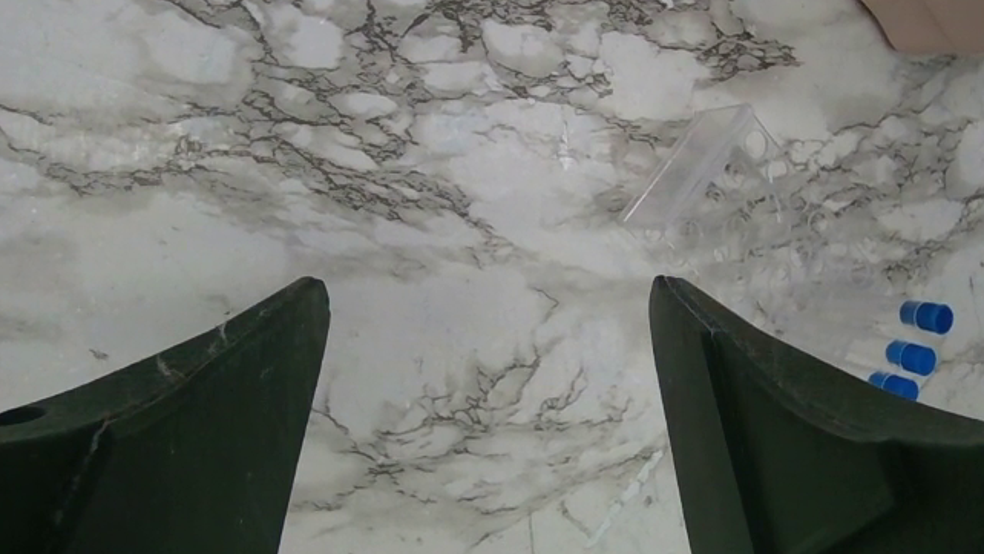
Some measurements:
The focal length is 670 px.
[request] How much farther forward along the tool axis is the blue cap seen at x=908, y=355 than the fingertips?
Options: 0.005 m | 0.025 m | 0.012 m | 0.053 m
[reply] 0.053 m
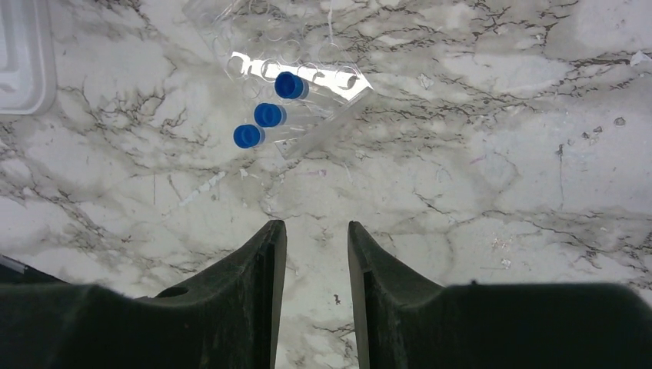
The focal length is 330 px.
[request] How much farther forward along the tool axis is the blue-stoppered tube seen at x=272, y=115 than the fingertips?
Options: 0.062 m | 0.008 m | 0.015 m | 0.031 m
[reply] 0.062 m
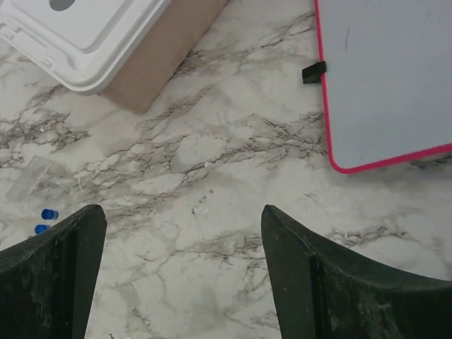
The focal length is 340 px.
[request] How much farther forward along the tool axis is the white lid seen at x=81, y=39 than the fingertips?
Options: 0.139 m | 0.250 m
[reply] 0.250 m
